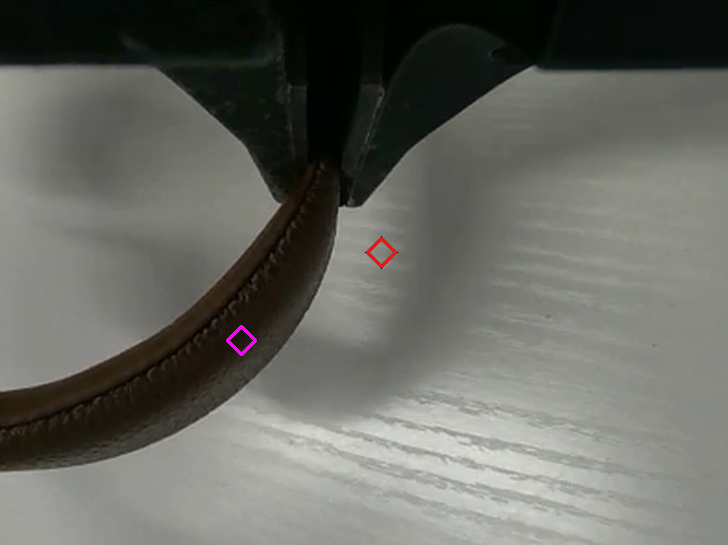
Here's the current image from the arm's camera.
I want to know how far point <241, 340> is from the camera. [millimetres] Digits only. 114
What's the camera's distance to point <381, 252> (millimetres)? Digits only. 174
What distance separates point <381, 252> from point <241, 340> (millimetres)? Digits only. 66
